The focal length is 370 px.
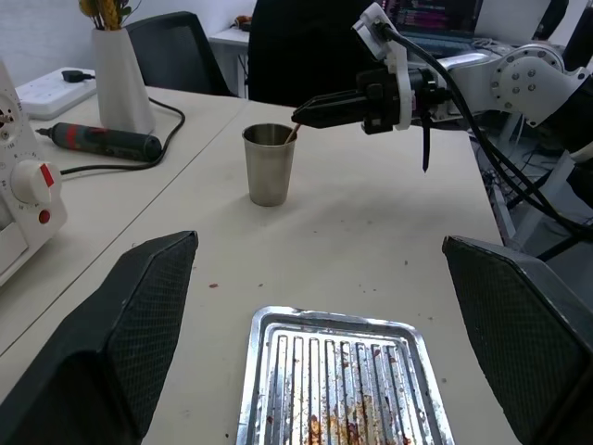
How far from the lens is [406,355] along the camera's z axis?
0.28m

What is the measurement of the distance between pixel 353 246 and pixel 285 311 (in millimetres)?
126

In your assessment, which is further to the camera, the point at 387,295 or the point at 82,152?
the point at 82,152

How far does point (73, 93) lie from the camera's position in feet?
2.15

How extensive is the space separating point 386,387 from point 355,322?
2.23 inches

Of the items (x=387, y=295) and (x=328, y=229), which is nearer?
(x=387, y=295)

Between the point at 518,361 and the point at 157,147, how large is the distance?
0.52 meters

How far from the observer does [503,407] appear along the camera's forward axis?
0.07 m

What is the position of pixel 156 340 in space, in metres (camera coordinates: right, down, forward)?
(-0.027, 0.024, 0.073)

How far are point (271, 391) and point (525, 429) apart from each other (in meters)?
0.21

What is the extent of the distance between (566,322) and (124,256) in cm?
8.5

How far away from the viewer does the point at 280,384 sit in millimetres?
256

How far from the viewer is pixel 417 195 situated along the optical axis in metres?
0.48

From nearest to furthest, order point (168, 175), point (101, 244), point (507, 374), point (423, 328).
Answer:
1. point (507, 374)
2. point (423, 328)
3. point (101, 244)
4. point (168, 175)

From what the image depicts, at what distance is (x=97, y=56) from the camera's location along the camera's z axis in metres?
0.50

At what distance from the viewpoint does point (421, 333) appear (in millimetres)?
303

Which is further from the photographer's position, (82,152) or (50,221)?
(82,152)

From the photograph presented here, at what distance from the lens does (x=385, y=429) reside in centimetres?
23.8

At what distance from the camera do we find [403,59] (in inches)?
13.29

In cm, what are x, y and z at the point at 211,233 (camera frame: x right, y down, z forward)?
(-8.5, 1.0, 39.5)

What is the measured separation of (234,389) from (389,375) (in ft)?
0.38

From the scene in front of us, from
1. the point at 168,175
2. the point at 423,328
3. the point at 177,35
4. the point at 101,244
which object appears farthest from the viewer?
the point at 177,35

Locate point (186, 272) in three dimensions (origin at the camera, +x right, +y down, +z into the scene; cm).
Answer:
(-2.6, 1.2, 9.1)
